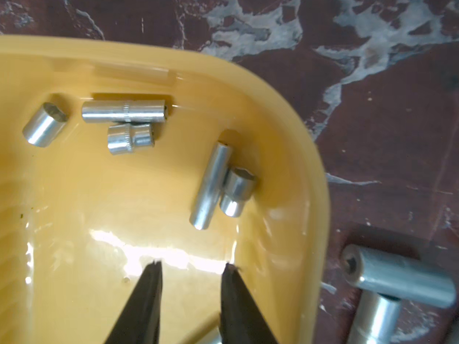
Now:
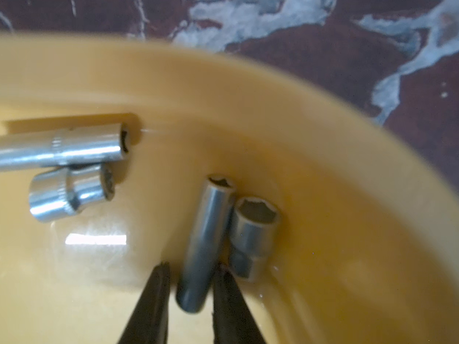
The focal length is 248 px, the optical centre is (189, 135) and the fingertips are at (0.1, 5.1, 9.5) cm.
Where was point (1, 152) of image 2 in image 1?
[92, 109]
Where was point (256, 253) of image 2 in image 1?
[240, 198]
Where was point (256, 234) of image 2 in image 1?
[241, 186]
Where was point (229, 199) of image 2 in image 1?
[228, 157]
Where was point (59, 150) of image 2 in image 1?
[127, 112]
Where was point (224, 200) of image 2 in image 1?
[225, 156]
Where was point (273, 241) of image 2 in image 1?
[251, 191]
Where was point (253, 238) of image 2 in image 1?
[239, 188]
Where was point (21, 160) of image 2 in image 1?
[103, 116]
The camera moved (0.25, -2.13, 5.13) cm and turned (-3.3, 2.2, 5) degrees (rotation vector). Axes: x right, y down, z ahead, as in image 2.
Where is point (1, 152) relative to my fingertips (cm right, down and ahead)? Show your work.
In image 1: (92, 109)
Lens distortion: small
Corrected for the turn = (92, 109) rotated by (3.3, -2.2, -5) degrees = (78, 103)
Shift in x = 78 - 1 = 77 px
Pixels from centre = 78 - 189 = -111 px
Depth = (focal length · move right - pixels from centre · move ahead) / shift = (248 · 0.25 - (-111) · 5.13) / 77 = (62 - (-569.43)) / 77 = 631.43 / 77 = 8.2 cm
Right of the camera = (x - centre x) · depth / focal length = (1 - 189) · 8.2 / 248 = -6.2 cm
Down from the camera = (y - centre y) · depth / focal length = (152 - 135) · 8.2 / 248 = 0.6 cm
Offset = (right, down, depth) - fingertips = (-6.2, 0.6, 8.2) - (0.1, 5.1, 9.5) = (-6.3, -4.5, -1.3) cm
Between the fingers? no
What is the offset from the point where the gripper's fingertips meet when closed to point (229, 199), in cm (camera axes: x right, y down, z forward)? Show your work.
In image 1: (228, 157)
Lens distortion: small
Corrected for the turn = (228, 157) rotated by (3.3, -2.2, -5) degrees = (219, 140)
Shift in y = 140 - 199 = -59 px
Pixels from centre = 140 - 135 = 5 px
Depth = (focal length · move down - pixels from centre · move ahead) / shift = (248 · (-2.13) - 5 · 5.13) / (-59) = (-528.24 - 25.65) / (-59) = -553.89 / (-59) = 9.4 cm
Right of the camera ≈ 1.6 cm
Down from the camera ≈ 2.3 cm
Offset = (right, down, depth) - fingertips = (1.6, 2.3, 9.4) - (0.1, 5.1, 9.5) = (1.5, -2.8, -0.1) cm
Between the fingers? no
